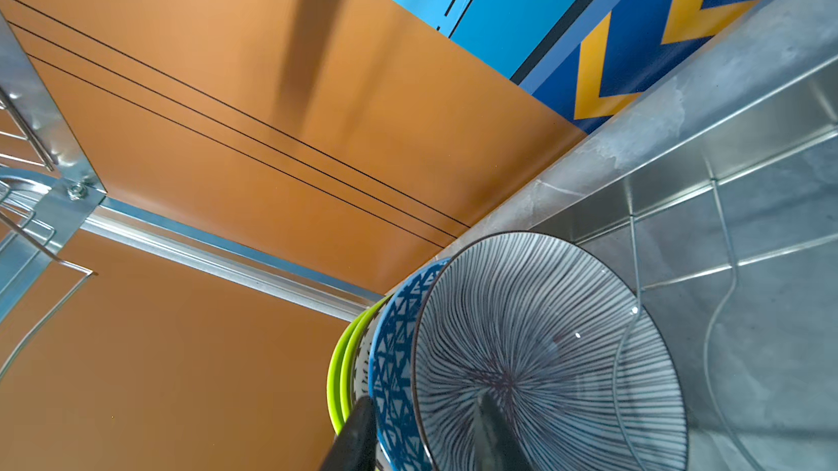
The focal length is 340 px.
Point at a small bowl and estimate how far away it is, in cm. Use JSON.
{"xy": [524, 355], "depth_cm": 16.9}
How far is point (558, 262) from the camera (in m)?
0.165
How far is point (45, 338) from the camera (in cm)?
54.9
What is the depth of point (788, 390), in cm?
13.4
